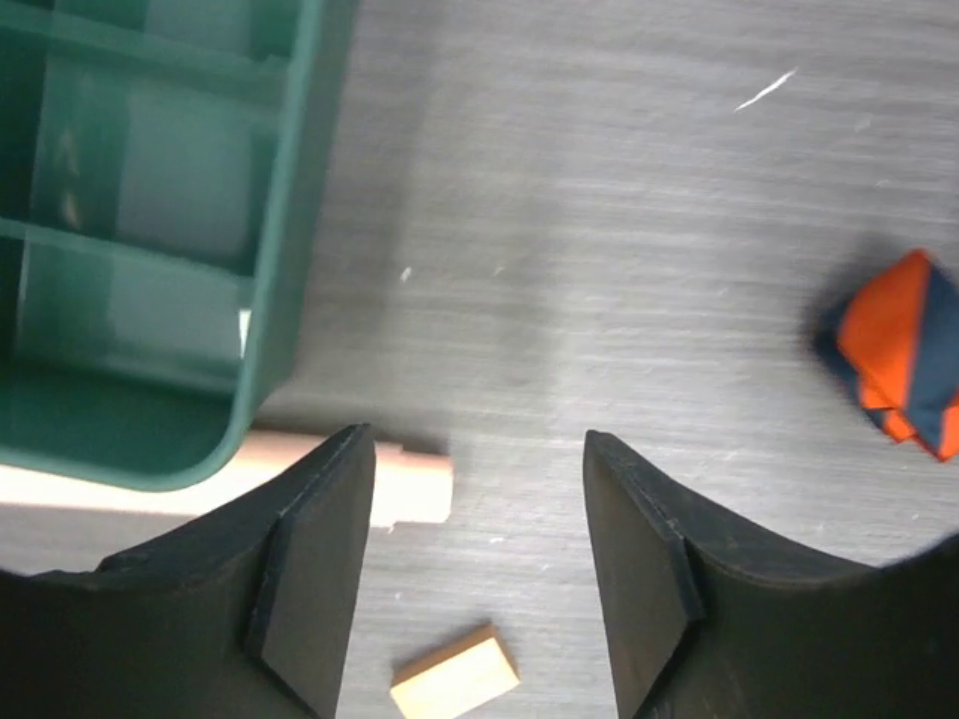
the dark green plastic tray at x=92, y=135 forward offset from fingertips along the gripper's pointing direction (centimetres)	14.6
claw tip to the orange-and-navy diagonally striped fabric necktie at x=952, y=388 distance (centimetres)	18.9
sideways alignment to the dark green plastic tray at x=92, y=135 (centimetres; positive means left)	15.0
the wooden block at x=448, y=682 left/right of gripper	left
